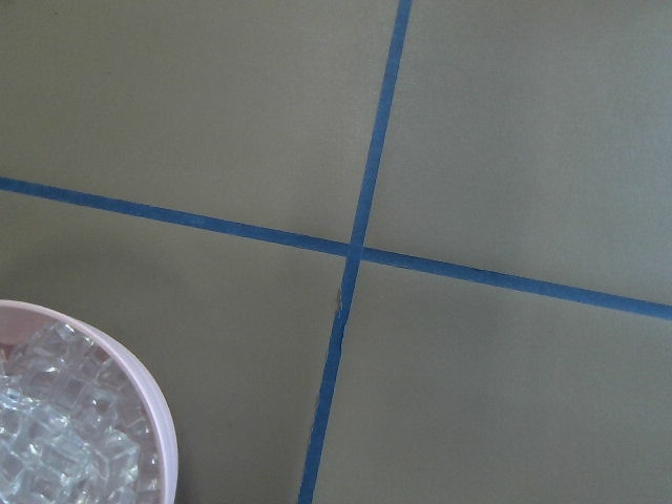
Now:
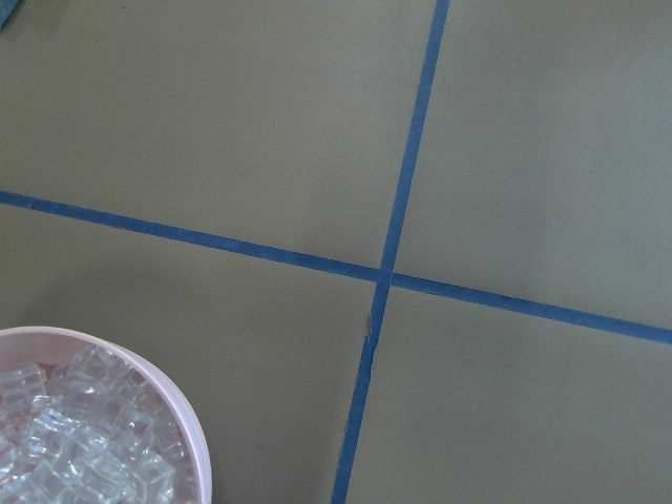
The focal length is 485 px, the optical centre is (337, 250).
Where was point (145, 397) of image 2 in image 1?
[108, 374]
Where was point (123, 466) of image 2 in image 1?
[85, 445]
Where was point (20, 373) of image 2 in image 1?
out of view
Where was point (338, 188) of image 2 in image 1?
[307, 162]
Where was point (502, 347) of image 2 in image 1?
[472, 319]
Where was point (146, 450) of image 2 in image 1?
[109, 428]
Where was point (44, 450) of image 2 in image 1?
[2, 431]
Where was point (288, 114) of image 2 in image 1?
[255, 88]
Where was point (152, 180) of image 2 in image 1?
[116, 155]
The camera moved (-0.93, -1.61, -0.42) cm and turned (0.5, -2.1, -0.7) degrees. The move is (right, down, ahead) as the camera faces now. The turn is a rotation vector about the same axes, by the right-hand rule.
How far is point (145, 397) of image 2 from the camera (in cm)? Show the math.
In image 1: (108, 374)
Lens distortion: small
Without the rotation = (108, 374) rotated by (-0.5, 2.1, 0.7) degrees = (127, 374)
Shift in y = 374 - 397 = -23 px
Pixels from centre = 374 - 250 = 124 px
Depth = (focal length · move down - pixels from centre · move ahead) / shift = (485 · (-1.61) - 124 · (-0.42)) / (-23) = (-780.85 - (-52.08)) / (-23) = -728.77 / (-23) = 31.7 cm
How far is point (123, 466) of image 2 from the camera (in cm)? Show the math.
In image 1: (85, 445)
Lens distortion: small
Without the rotation = (85, 445) rotated by (-0.5, 2.1, 0.7) degrees = (104, 443)
Shift in y = 443 - 466 = -23 px
Pixels from centre = 443 - 250 = 193 px
Depth = (focal length · move down - pixels from centre · move ahead) / shift = (485 · (-1.61) - 193 · (-0.42)) / (-23) = (-780.85 - (-81.06)) / (-23) = -699.79 / (-23) = 30.4 cm
